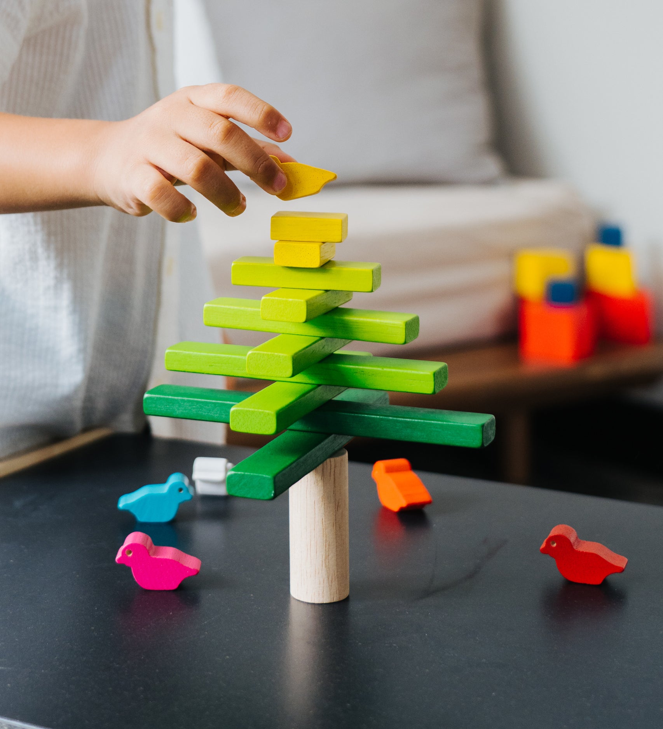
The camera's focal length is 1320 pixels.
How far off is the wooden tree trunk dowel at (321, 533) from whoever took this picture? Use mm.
Roughly 564 mm.
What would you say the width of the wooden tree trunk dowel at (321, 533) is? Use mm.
Something like 25 mm.
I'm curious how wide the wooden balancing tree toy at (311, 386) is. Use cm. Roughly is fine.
About 13 cm across.
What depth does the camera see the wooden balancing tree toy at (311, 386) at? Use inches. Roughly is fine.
About 22 in.
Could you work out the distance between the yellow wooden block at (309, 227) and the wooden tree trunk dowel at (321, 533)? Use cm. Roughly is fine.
Looks like 13 cm.
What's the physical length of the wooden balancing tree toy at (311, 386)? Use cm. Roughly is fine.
It measures roughly 19 cm.
